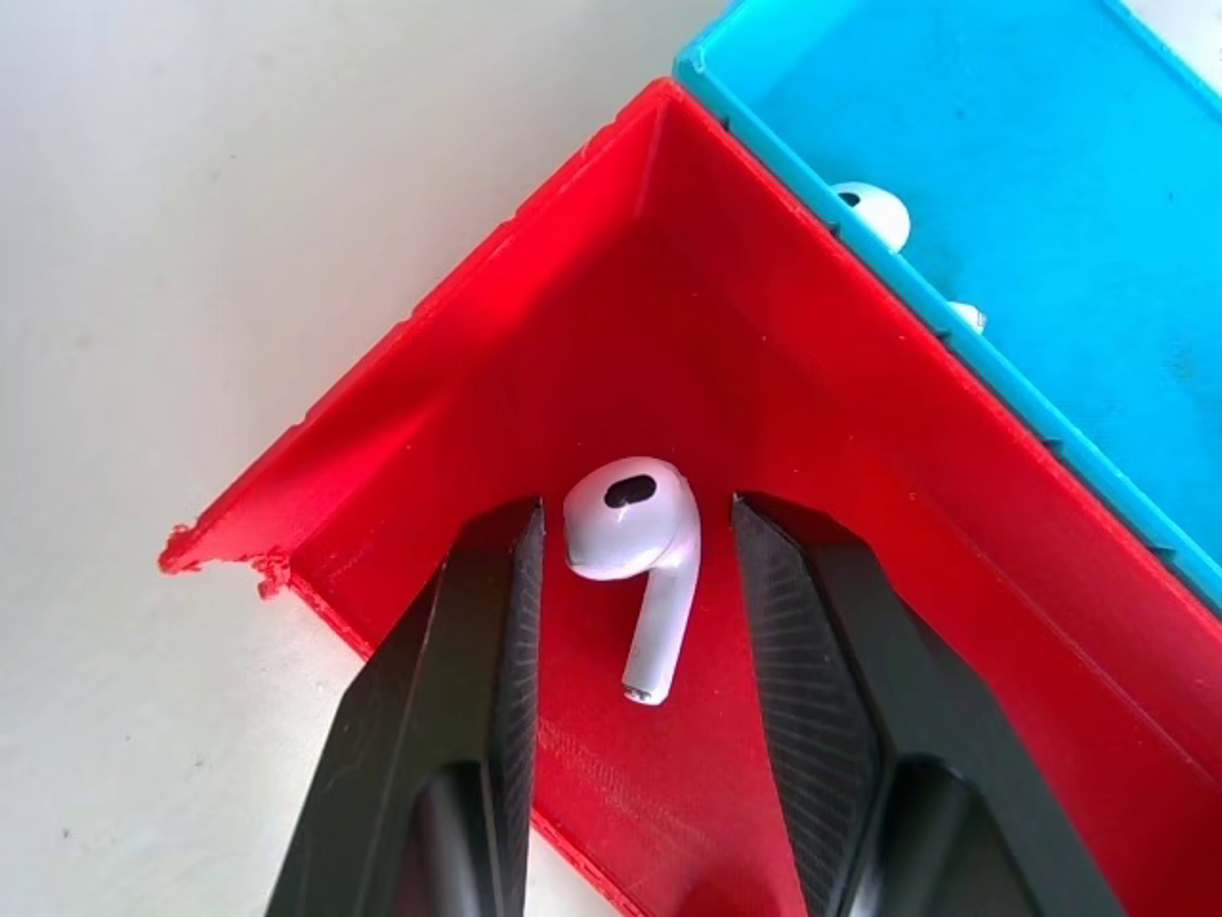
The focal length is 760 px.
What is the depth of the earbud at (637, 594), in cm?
10.6
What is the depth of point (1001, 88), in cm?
13.8
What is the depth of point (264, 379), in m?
0.112
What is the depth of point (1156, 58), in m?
0.141
